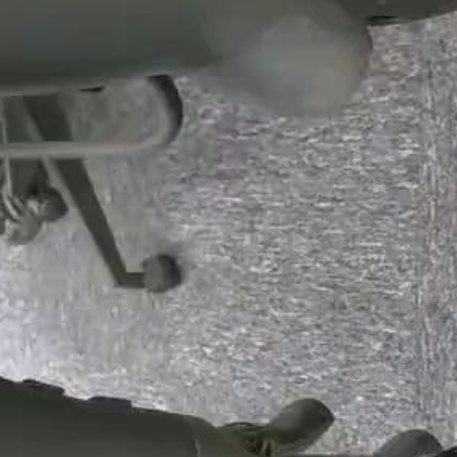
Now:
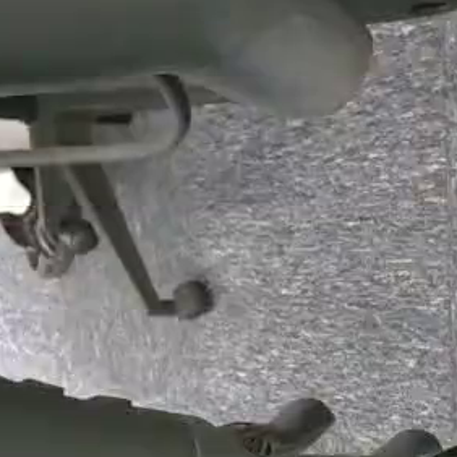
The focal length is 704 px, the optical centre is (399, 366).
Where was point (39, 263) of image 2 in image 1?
[5, 228]
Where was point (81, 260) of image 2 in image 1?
[49, 228]
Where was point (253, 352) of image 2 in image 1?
[220, 328]
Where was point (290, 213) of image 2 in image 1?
[263, 190]
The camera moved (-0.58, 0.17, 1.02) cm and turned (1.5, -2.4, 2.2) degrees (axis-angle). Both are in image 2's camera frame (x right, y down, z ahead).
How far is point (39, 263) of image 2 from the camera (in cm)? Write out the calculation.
Same point in image 1: (5, 228)
Lens distortion: small
Without the rotation = (5, 228) rotated by (-1.5, 2.4, -2.2) degrees = (40, 264)
Disparity in x = 40 - 39 = 1 px, too small to triangulate
Depth by eye: about 128.3 cm
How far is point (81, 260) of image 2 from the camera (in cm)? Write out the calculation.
Same point in image 1: (49, 228)
Lens distortion: small
Without the rotation = (49, 228) rotated by (-1.5, 2.4, -2.2) degrees = (82, 262)
Disparity in y = 262 - 260 = 2 px, too small to triangulate
Depth by eye: about 126.3 cm
